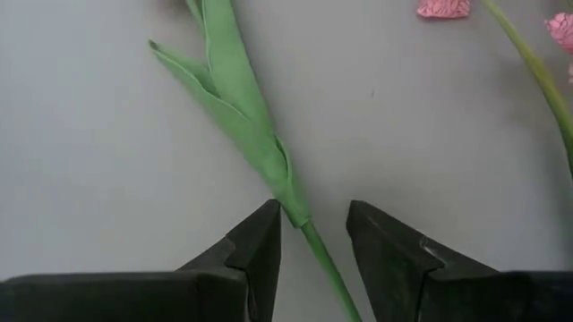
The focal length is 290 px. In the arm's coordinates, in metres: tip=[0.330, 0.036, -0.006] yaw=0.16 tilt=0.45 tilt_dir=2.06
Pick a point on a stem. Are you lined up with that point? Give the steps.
Stem: pixel (309, 231)
Going straight down, the gripper lands at: (316, 214)
Gap right in the picture ~ -0.002 m
Gap up in the picture ~ -0.006 m
Picture right, in the arm's axes = (cos(yaw), sin(yaw)) = (cos(0.16), sin(0.16)) = (0.987, 0.159)
Picture up, in the arm's axes = (-sin(yaw), cos(yaw)) = (-0.159, 0.987)
Move = gap right * picture right + gap up * picture up = -0.002 * (0.987, 0.159) + (-0.006) * (-0.159, 0.987) = (-0.001, -0.006) m
New position = tip + move = (0.330, 0.036) + (-0.001, -0.006) = (0.329, 0.030) m
Distance to move = sqrt((-0.001)**2 + (-0.006)**2) = 0.006 m
Lined up (within 0.02 m)? 0.006 < 0.02, so yes
